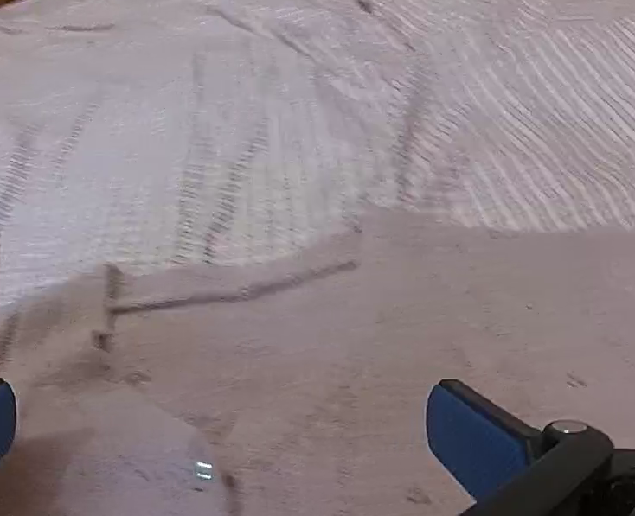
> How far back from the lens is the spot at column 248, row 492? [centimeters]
23.2 cm
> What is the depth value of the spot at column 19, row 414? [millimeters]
276 mm
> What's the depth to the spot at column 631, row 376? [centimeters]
25.4 cm
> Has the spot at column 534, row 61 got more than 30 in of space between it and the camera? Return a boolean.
false
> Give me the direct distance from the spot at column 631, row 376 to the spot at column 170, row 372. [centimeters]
21.2 cm
